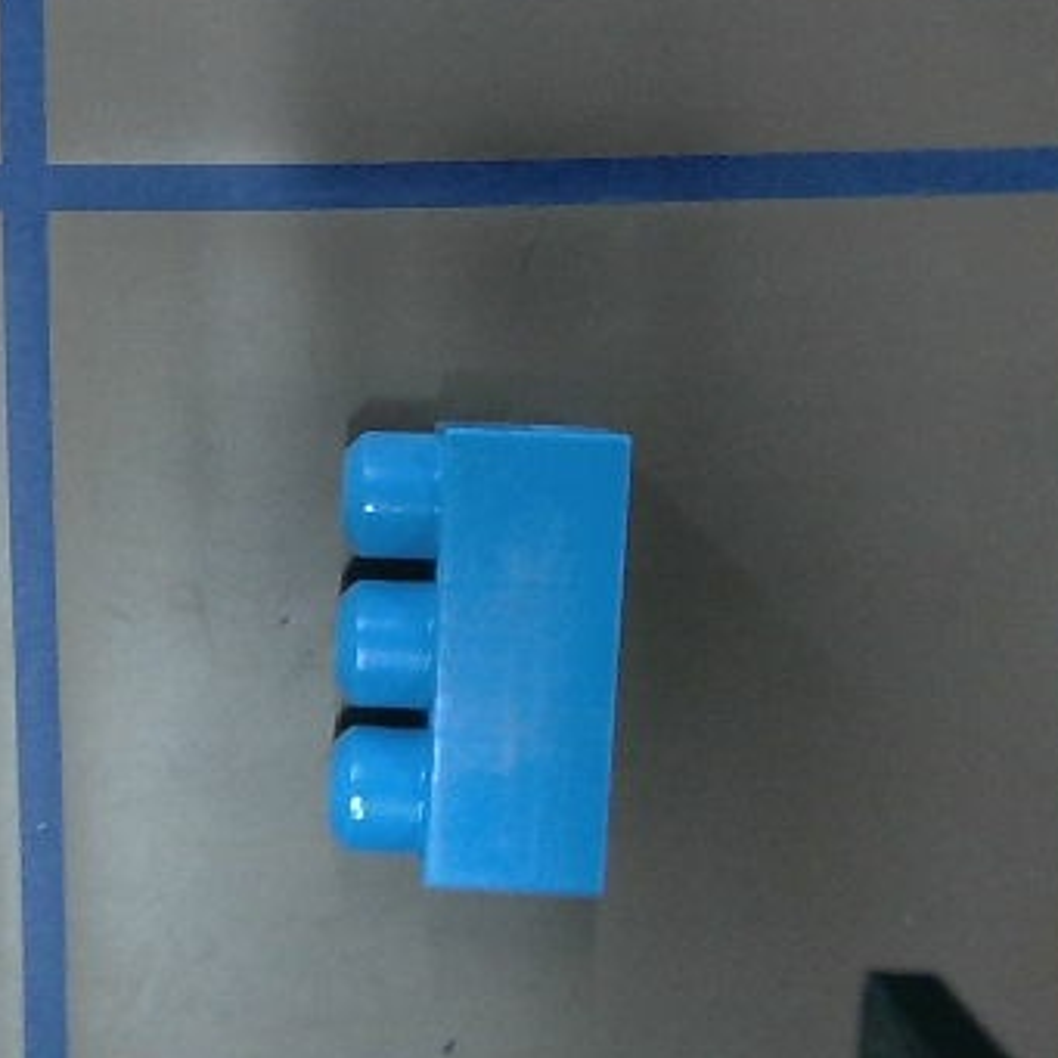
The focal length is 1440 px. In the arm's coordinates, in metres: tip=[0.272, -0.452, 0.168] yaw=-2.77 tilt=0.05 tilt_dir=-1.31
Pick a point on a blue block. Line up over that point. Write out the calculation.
Blue block: pixel (501, 646)
Going straight down, the gripper lands at: (379, 714)
Gap right in the image ≈ 0.025 m
Gap up in the image ≈ 0.016 m
Image right, in the arm's axes = (cos(yaw), sin(yaw)) = (cos(-2.77), sin(-2.77)) = (-0.932, -0.363)
Image up, in the arm's axes = (-sin(yaw), cos(yaw)) = (0.363, -0.932)
Move = gap right · image right + gap up · image up = 0.025 · (-0.932, -0.363) + 0.016 · (0.363, -0.932) = (-0.017, -0.024) m
New position = tip + move = (0.272, -0.452) + (-0.017, -0.024) = (0.255, -0.476) m
Distance to move = √((-0.017)² + (-0.024)²) = 0.029 m
Already lined up (within 0.02 m)? 0.029 ≥ 0.02, so no
